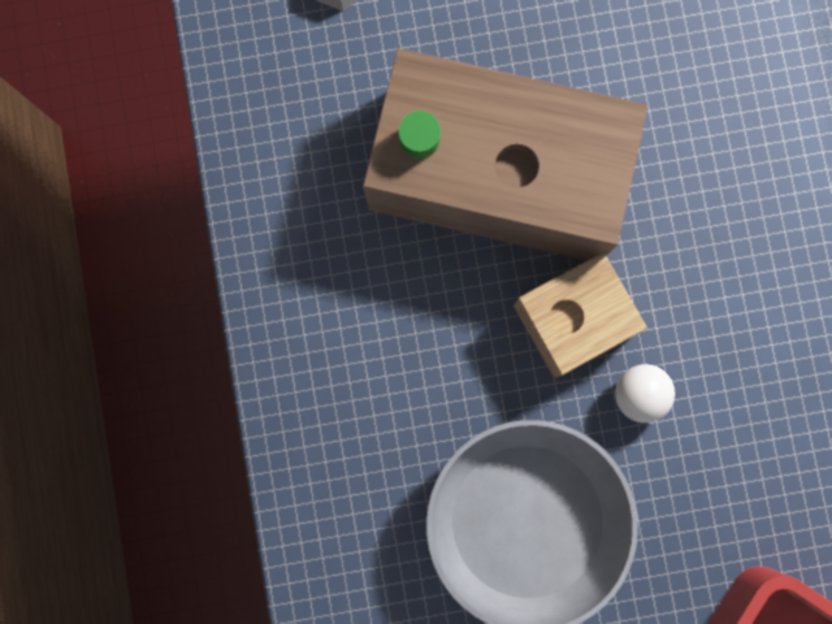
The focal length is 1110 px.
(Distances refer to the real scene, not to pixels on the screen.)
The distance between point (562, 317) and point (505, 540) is 15.9cm.
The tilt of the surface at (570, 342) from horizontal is 0 deg.
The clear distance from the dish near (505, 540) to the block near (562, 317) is 3.2cm.
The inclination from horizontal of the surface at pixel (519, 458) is 0 deg.
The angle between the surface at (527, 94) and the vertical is 90 deg.
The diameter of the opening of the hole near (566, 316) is 2.4cm.
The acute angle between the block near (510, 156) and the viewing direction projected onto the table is 72 deg.
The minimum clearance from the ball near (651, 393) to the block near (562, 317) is 1.9cm.
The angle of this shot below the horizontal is 84 deg.
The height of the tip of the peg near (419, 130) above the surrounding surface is 2.1cm.
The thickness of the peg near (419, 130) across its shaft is 2.6cm.
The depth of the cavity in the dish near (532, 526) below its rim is 3.5cm.
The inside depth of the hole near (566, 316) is 0.9cm.
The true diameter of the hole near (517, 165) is 2.9cm.
